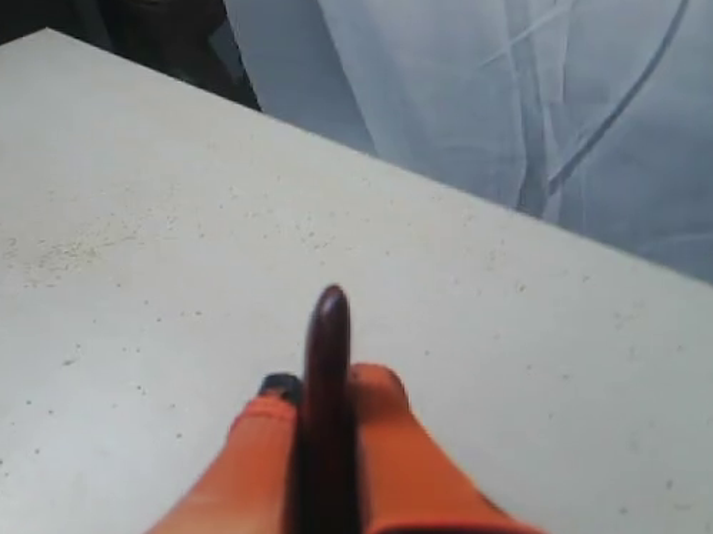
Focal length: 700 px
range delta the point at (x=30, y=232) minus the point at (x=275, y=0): -230 millimetres.
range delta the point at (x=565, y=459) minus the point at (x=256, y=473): 196 millimetres.
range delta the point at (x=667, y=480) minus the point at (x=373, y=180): -182 millimetres.
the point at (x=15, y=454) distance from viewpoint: 313 millimetres.
